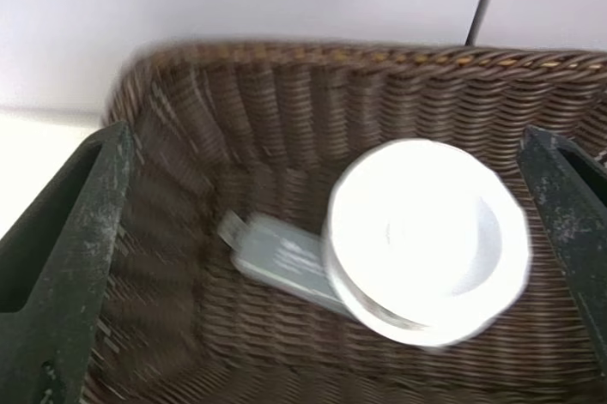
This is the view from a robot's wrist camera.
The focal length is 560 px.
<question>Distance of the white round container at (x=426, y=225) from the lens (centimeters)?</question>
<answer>That's 30 cm.</answer>
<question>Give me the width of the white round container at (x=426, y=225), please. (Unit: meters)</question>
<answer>0.11 m</answer>
